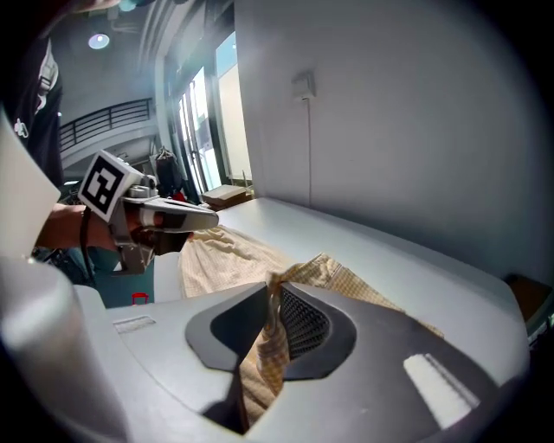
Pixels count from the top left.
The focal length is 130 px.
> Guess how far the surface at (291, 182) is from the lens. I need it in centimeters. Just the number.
63.0
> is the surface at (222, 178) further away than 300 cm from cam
No.
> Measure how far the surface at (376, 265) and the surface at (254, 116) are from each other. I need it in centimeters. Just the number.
81.4
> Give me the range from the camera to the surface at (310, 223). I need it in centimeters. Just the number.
45.8
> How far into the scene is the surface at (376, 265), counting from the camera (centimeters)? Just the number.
25.8
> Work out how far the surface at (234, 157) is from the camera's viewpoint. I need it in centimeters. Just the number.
136.4
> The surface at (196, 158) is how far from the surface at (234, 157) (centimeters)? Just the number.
101.4
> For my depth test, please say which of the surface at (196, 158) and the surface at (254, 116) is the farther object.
surface at (196, 158)
